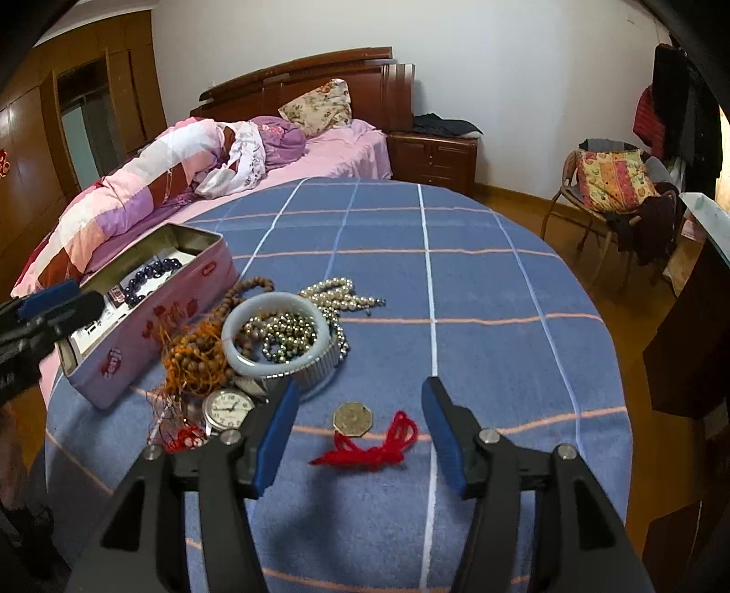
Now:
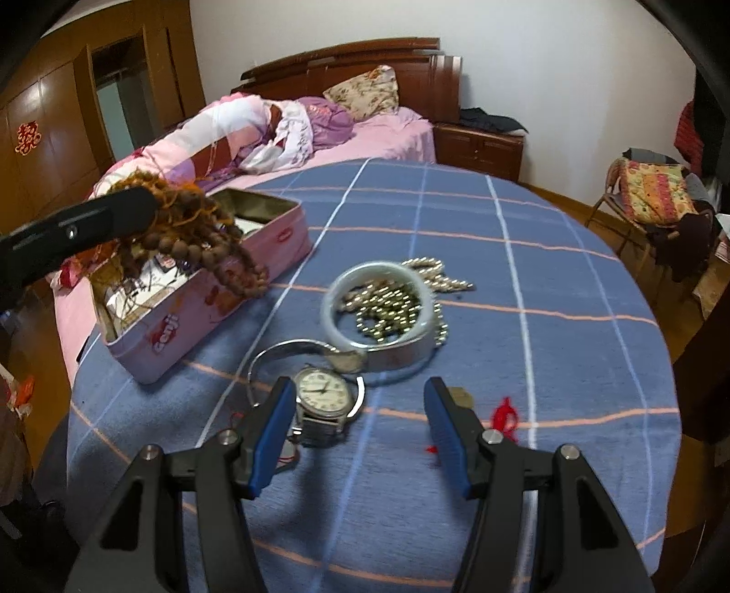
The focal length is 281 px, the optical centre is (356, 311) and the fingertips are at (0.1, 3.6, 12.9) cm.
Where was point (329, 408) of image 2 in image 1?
[236, 425]
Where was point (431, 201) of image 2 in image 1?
[356, 218]
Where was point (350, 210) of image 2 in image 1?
[277, 236]
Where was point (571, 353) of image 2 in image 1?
[487, 360]
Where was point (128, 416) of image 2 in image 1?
[91, 439]
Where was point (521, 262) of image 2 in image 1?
[440, 270]
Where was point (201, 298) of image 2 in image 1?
[139, 332]
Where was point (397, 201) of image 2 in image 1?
[323, 222]
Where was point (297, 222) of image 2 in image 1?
[220, 256]
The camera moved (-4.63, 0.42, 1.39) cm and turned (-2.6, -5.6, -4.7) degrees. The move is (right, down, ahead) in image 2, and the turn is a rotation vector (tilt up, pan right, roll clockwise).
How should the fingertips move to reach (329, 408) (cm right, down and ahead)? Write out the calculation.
Same point in image 1: (236, 425)
Lens distortion: too large to triangulate
Depth by eye ≈ 13.7 cm
Right of the camera ≈ -1.3 cm
Down from the camera ≈ 4.9 cm
From the fingertips = (right, down, depth) - fingertips = (-1.3, 4.9, 13.7) - (0.1, 3.6, 12.9) = (-1.4, 1.3, 0.8) cm
Is that point where the fingertips would close? maybe
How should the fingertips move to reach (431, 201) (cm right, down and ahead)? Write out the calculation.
Same point in image 1: (356, 218)
Lens distortion: too large to triangulate
Depth by eye ≈ 29.8 cm
Right of the camera ≈ 8.7 cm
Down from the camera ≈ -12.8 cm
From the fingertips = (right, down, depth) - fingertips = (8.7, -12.8, 29.8) - (0.1, 3.6, 12.9) = (8.6, -16.4, 16.9) cm
Is that point where the fingertips would close? no
